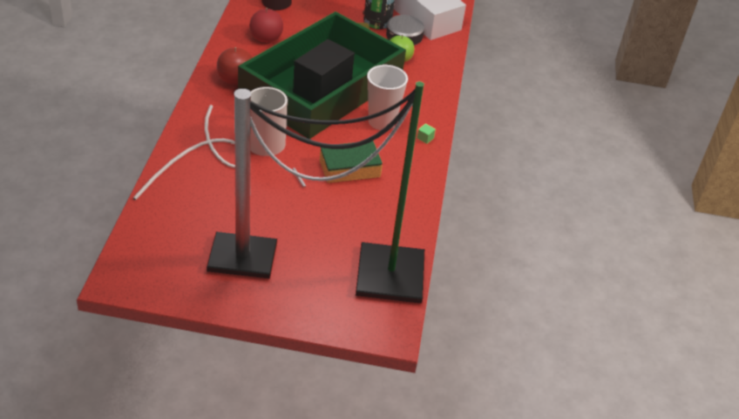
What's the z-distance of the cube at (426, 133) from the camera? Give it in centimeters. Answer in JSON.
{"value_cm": 195}
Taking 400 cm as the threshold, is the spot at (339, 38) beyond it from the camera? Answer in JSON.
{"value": false}
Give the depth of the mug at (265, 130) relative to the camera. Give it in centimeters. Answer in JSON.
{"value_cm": 185}
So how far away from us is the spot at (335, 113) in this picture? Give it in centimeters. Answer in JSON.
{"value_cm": 197}
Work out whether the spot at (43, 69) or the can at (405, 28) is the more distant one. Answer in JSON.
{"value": "spot at (43, 69)"}
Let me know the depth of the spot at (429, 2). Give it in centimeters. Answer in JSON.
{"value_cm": 223}
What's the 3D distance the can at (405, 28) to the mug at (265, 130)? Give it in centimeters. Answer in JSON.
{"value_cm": 52}
